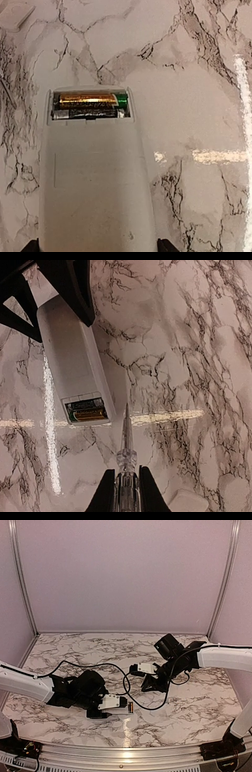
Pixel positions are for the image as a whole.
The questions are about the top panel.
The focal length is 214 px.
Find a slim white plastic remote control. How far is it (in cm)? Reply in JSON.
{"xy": [94, 193], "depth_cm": 9.2}
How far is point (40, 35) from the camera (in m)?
0.181
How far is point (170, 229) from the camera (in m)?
0.121
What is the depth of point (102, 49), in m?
0.154
